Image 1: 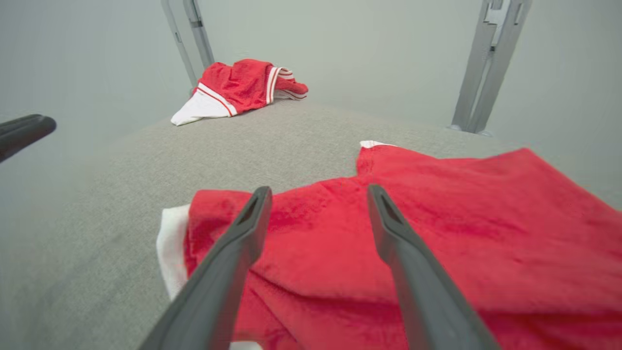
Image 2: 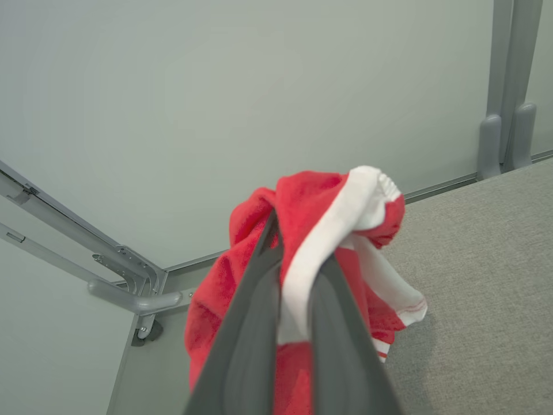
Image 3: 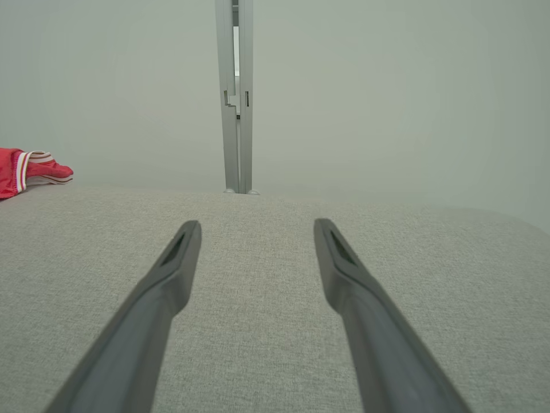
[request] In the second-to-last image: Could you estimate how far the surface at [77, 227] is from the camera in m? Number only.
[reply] 0.745
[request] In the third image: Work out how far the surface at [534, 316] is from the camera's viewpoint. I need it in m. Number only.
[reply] 0.275
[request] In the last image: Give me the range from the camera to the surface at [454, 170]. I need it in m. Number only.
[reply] 0.733
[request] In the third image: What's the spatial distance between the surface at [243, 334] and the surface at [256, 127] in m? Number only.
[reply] 0.574
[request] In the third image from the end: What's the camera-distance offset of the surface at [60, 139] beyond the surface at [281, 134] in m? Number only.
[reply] 0.370
